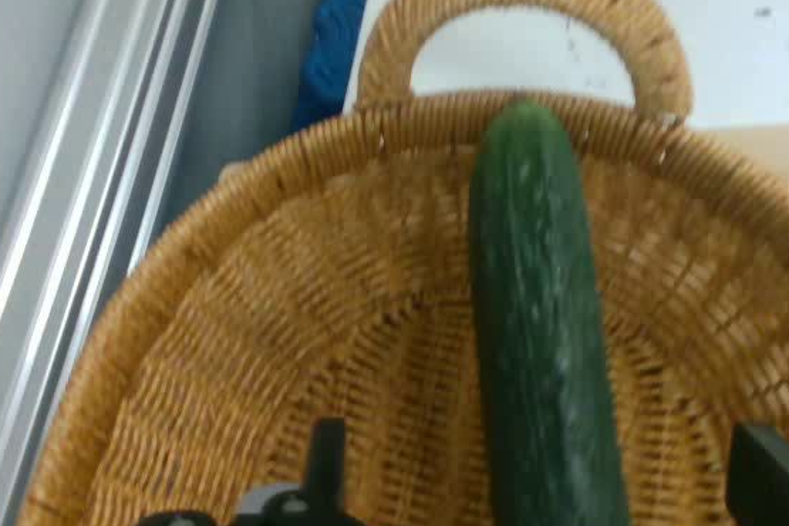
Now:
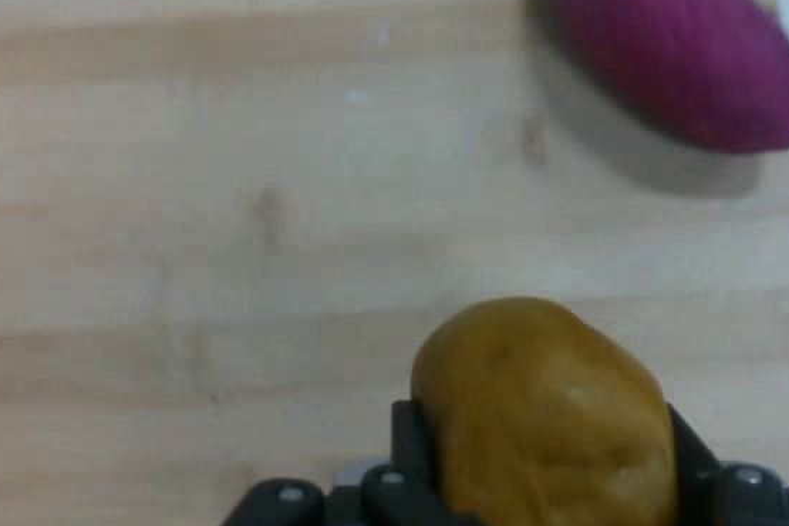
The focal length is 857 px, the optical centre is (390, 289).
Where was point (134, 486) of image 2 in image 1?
out of view
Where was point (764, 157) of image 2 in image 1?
out of view
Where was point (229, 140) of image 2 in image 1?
out of view
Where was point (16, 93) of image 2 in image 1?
out of view
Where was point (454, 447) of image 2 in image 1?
out of view
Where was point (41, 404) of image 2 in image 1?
out of view
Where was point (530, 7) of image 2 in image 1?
out of view
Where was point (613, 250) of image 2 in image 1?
out of view
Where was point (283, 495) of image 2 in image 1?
on the gripper
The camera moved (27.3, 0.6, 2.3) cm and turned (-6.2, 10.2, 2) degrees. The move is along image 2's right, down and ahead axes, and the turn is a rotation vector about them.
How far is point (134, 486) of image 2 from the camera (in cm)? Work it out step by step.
In image 1: out of view, so can't triangulate
Depth by eye ≈ 28.7 cm
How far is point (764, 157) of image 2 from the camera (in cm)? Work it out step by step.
In image 1: out of view, so can't triangulate
Depth by eye ≈ 30.3 cm
